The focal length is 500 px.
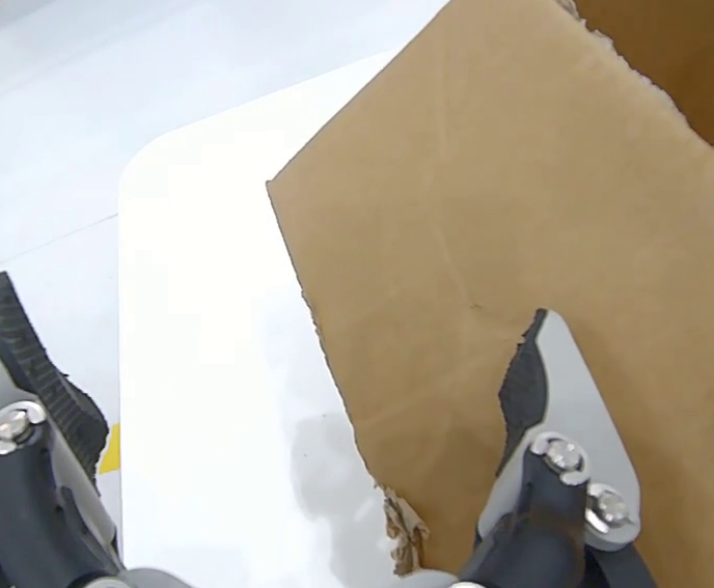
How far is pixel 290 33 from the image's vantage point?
150.8cm

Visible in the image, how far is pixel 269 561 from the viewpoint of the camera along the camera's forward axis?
0.24 meters

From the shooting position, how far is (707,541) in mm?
111

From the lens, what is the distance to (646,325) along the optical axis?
12.5 centimetres

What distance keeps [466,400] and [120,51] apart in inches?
77.26

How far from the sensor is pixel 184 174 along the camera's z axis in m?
0.37

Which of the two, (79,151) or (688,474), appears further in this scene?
(79,151)

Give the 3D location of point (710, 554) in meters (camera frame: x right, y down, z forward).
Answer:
(0.074, 0.054, 0.110)

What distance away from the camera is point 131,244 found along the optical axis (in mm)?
343

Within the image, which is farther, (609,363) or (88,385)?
(88,385)

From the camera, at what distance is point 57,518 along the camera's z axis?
0.07 meters

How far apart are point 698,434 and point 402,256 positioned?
83mm

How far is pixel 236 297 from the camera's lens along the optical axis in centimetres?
31.1

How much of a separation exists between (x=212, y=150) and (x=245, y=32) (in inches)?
55.74

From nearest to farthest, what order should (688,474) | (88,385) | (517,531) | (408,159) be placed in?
(517,531)
(688,474)
(408,159)
(88,385)

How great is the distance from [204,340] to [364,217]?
0.570 ft

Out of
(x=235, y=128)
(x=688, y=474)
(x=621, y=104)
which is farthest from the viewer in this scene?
(x=235, y=128)

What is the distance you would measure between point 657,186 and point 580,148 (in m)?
0.02

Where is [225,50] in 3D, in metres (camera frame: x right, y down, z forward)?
(-0.414, -0.780, 1.531)

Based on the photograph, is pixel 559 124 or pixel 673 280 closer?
pixel 673 280

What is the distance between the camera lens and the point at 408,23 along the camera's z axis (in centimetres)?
142.7

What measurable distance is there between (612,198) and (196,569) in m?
0.24

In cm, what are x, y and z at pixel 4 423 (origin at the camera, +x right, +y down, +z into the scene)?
(-5.9, 2.2, 7.5)
